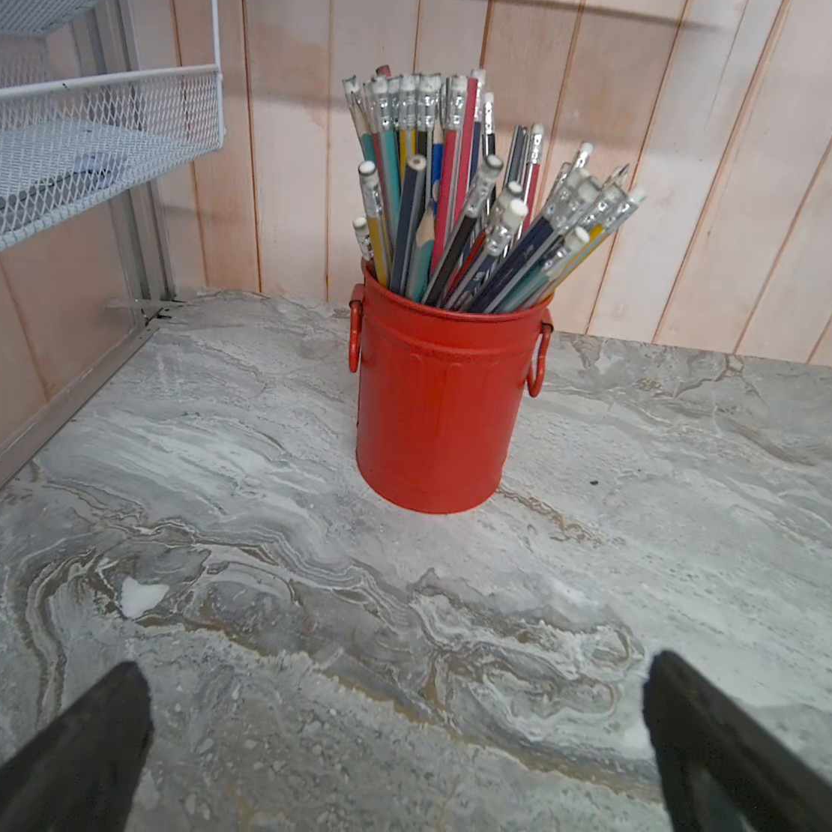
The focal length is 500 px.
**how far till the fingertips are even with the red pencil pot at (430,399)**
0.153 meters

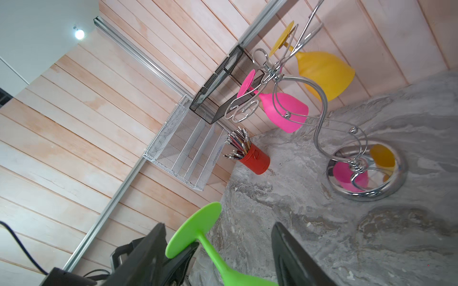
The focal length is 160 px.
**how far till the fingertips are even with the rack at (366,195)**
0.188 meters

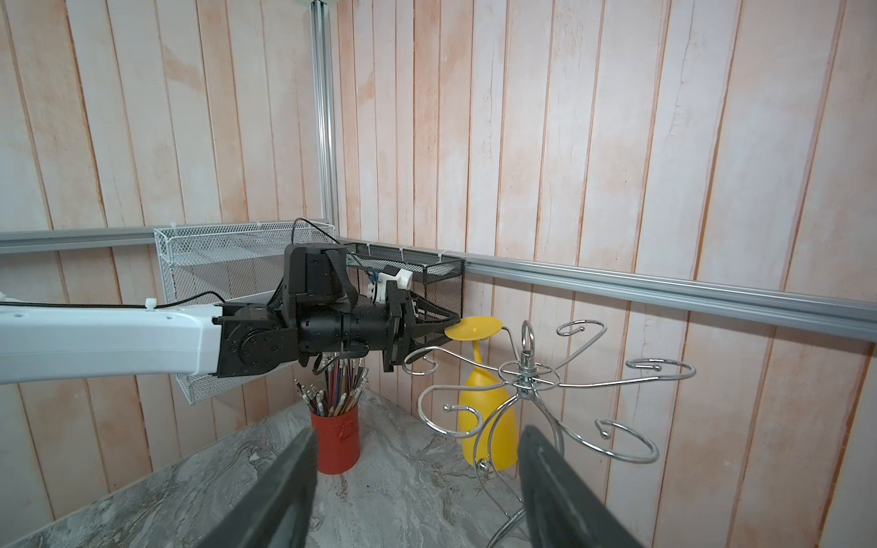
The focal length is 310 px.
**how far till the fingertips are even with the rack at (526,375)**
0.151 meters

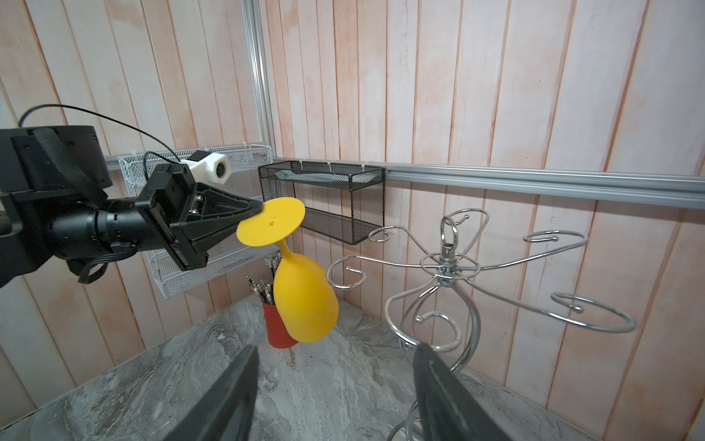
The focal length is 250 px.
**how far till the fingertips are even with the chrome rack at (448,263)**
0.141 meters

